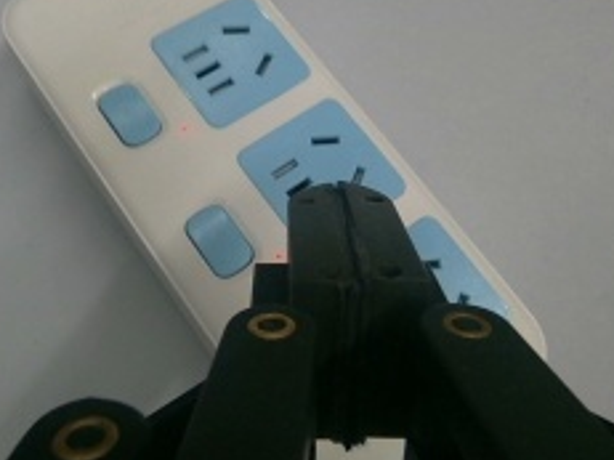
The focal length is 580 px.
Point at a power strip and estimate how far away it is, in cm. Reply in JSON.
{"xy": [205, 113], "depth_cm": 15.7}
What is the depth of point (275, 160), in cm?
15.4
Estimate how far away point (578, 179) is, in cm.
19.8
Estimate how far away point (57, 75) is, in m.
0.16
